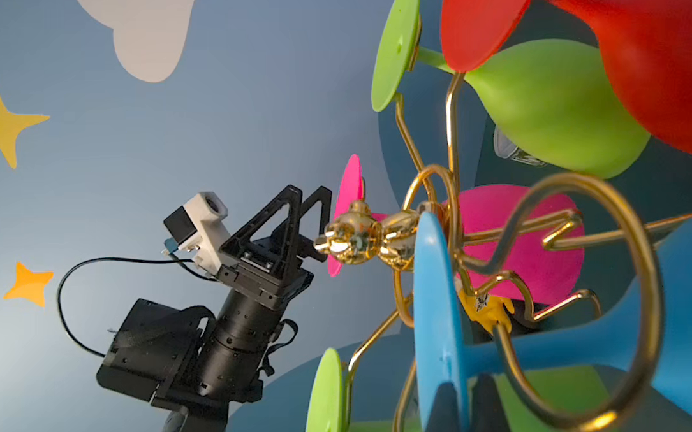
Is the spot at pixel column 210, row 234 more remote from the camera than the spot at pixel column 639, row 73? Yes.
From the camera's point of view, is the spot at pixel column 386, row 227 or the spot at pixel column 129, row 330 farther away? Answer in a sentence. From the camera's viewpoint, the farther of the spot at pixel column 129, row 330 and the spot at pixel column 386, row 227 is the spot at pixel column 129, row 330.
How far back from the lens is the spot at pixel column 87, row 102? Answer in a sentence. The distance between the lens and the spot at pixel column 87, row 102 is 715mm.
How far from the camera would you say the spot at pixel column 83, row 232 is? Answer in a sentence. In this image, the depth of the spot at pixel column 83, row 232 is roughly 747mm.
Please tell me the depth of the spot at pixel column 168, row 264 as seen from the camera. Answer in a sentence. The camera is separated from the spot at pixel column 168, row 264 by 771mm.
